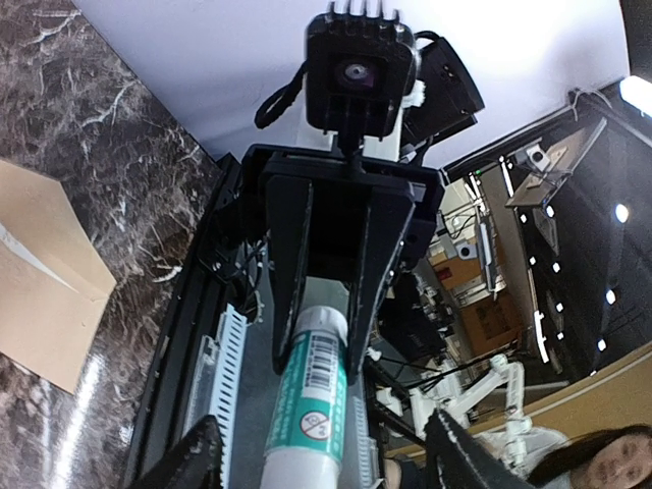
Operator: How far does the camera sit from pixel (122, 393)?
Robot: 27.4 centimeters
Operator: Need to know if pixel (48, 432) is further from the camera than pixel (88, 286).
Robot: nope
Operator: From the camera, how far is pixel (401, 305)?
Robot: 345.2 centimeters
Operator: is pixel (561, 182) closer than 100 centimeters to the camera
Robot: yep
